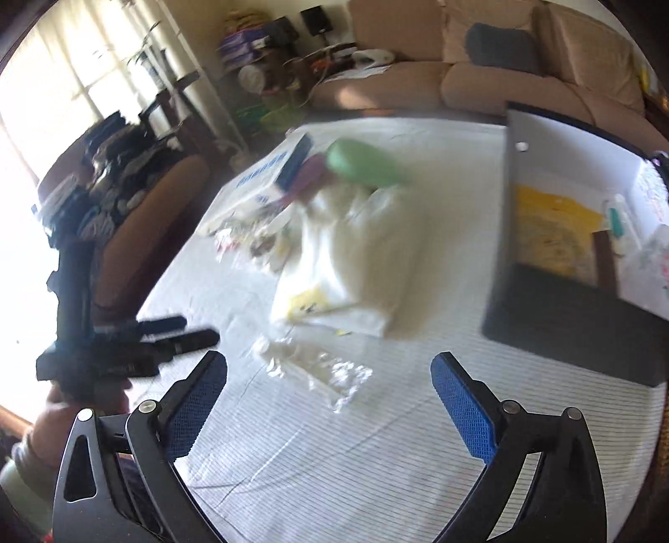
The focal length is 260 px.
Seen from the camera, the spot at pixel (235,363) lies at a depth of 11 inches.
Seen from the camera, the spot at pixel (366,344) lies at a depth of 10 inches.
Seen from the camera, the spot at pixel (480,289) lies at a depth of 10 inches.
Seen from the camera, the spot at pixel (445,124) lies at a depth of 17 inches.
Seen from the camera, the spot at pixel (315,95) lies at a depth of 39 inches.
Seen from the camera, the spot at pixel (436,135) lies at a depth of 17 inches.
